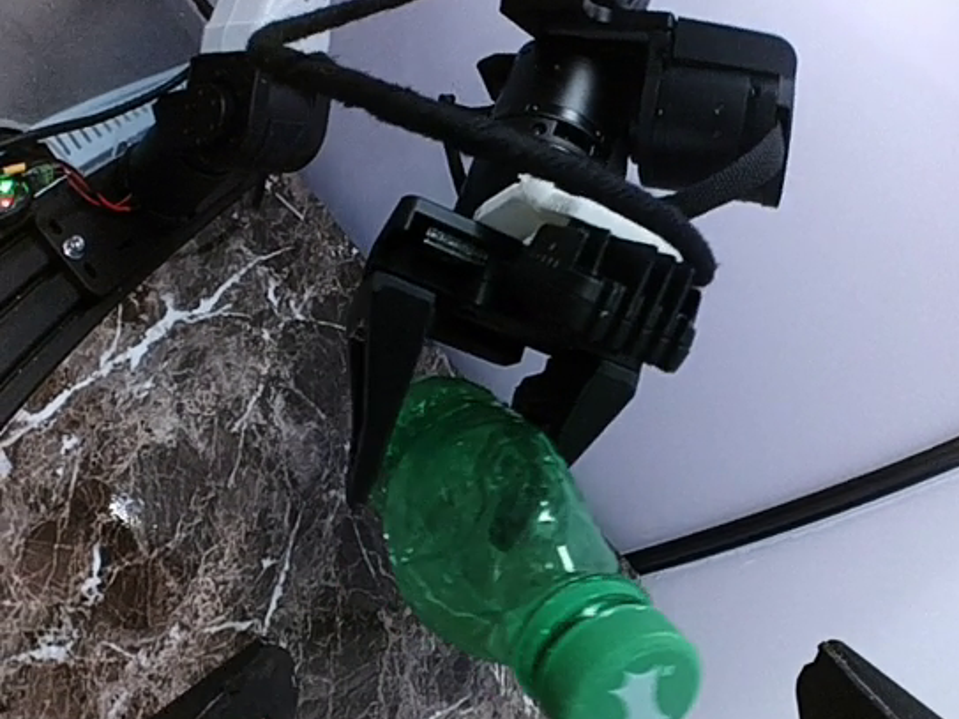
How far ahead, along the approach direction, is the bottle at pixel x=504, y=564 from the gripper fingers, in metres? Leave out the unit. 0.035
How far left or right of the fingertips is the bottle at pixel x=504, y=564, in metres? left by 0.010
